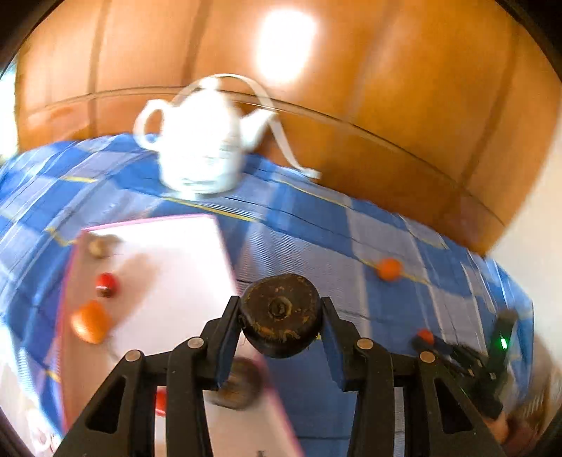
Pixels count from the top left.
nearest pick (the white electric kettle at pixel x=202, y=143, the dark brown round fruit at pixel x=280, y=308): the dark brown round fruit
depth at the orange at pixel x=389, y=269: 12.0 in
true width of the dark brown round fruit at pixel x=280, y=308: 1.5 in
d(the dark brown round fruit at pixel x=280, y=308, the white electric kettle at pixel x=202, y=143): 10.9 in
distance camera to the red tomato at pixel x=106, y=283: 6.7 in
